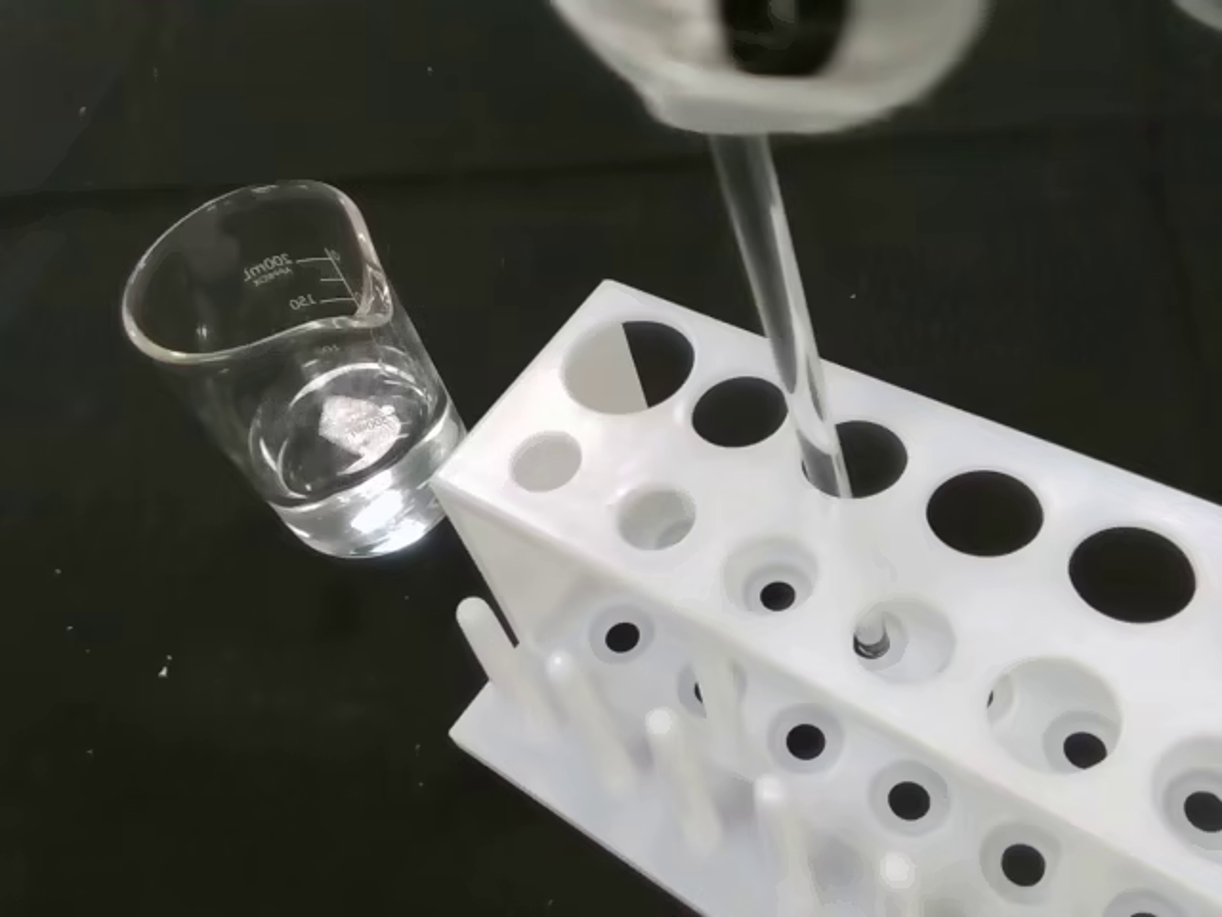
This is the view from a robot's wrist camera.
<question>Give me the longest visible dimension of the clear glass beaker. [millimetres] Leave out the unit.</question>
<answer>113</answer>
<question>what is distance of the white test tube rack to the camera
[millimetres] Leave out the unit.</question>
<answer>212</answer>
